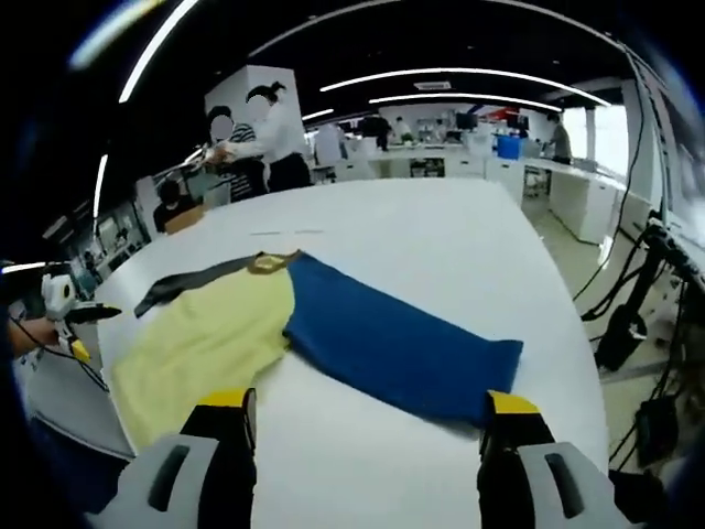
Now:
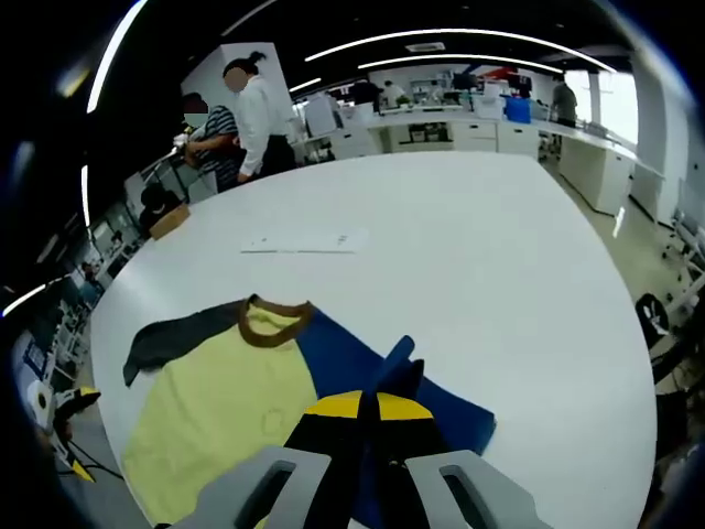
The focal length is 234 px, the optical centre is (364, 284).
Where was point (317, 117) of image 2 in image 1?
[325, 147]
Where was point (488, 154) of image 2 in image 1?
[460, 180]
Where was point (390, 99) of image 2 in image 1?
[397, 136]
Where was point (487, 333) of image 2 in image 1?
[412, 264]
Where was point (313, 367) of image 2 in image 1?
[295, 279]
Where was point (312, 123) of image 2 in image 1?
[320, 152]
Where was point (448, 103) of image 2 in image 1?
[450, 141]
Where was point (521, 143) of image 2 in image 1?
[508, 178]
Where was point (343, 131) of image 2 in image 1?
[346, 162]
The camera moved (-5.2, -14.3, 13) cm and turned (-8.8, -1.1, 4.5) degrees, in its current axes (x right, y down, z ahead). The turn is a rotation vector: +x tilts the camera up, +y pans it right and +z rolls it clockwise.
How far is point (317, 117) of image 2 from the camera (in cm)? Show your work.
Match in image 1: (325, 147)
Lens distortion: too large to triangulate
Depth by eye ≈ 179.7 cm
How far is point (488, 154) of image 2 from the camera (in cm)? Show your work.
Match in image 1: (460, 180)
Lens distortion: too large to triangulate
Depth by eye ≈ 62.2 cm
